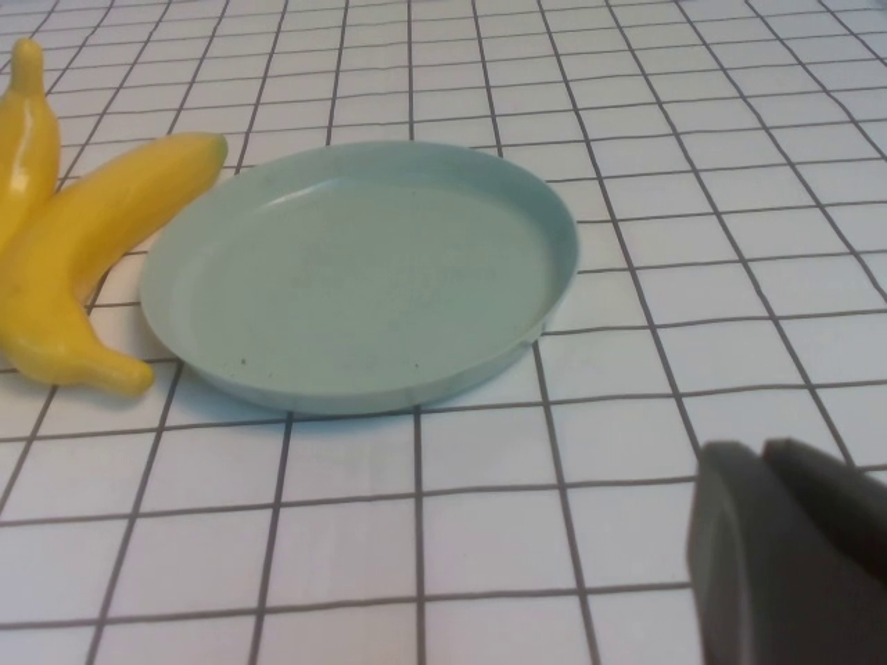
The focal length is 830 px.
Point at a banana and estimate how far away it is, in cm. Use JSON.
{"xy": [112, 208], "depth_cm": 36.9}
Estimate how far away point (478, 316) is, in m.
0.35
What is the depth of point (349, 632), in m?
0.24
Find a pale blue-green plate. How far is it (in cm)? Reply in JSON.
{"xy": [365, 277], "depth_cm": 37.0}
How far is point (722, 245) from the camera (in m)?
0.39
